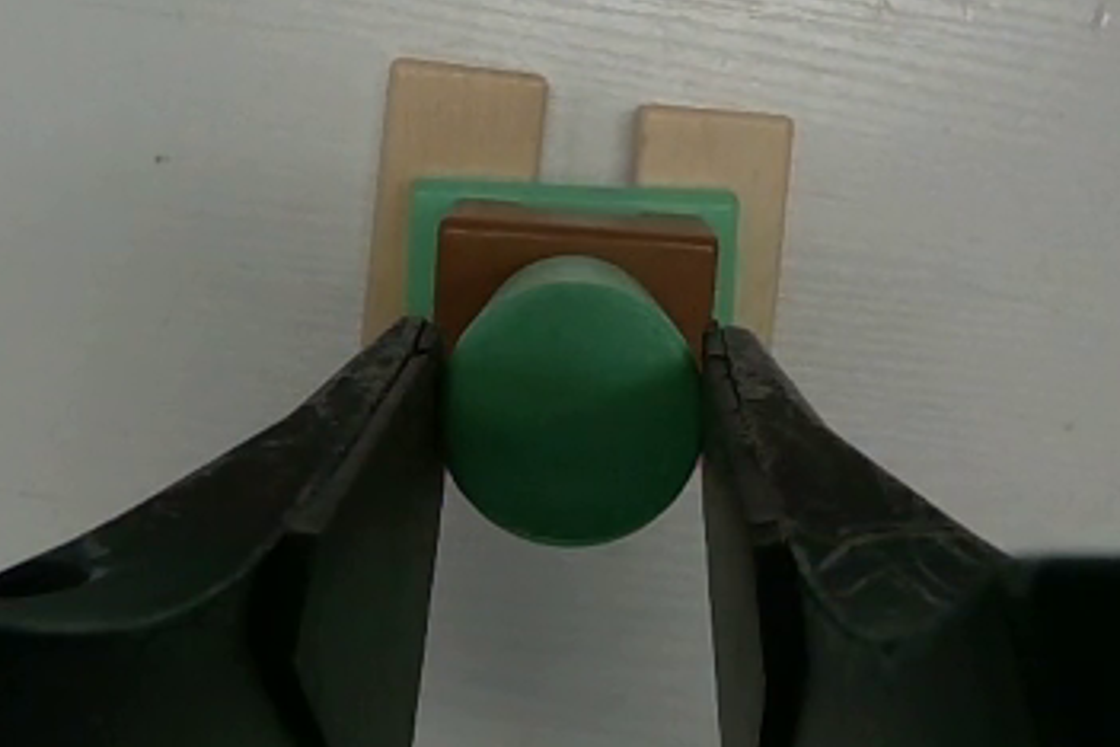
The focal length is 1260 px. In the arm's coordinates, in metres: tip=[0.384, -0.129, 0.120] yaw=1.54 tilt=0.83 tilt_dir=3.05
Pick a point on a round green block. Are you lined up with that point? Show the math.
Round green block: at (569, 378)
Where the gripper would land if it went straight down: (575, 354)
Error right in the picture ≈ 0.000 m
Error up in the picture ≈ 0.000 m
Picture right, in the arm's axes = (cos(yaw), sin(yaw)) = (cos(1.54), sin(1.54)) = (0.031, 1.000)
Picture up, in the arm's axes = (-sin(yaw), cos(yaw)) = (-1.000, 0.031)
Move = error right × picture right + error up × picture up = 0.000 × (0.031, 1.000) + 0.000 × (-1.000, 0.031) = (0.000, 0.000) m
Target = tip + move = (0.384, -0.129) + (0.000, 0.000) = (0.384, -0.129) m
Length of the move = √(0.000² + 0.000²) = 0.000 m
Lined up (within 0.02 m)? 0.000 < 0.02, so yes
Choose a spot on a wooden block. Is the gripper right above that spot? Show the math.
Wooden block: at (457, 119)
Where the gripper would land if it went straight down: (575, 354)
Error right in the picture ≈ -0.020 m
Error up in the picture ≈ 0.029 m
Picture right, in the arm's axes = (cos(yaw), sin(yaw)) = (cos(1.54), sin(1.54)) = (0.031, 1.000)
Picture up, in the arm's axes = (-sin(yaw), cos(yaw)) = (-1.000, 0.031)
Move = error right × picture right + error up × picture up = -0.020 × (0.031, 1.000) + 0.029 × (-1.000, 0.031) = (-0.030, -0.019) m
Target = tip + move = (0.384, -0.129) + (-0.030, -0.019) = (0.354, -0.148) m
Length of the move = √((-0.030)² + (-0.019)²) = 0.036 m
Lined up (within 0.02 m)? 0.036 ≥ 0.02, so no
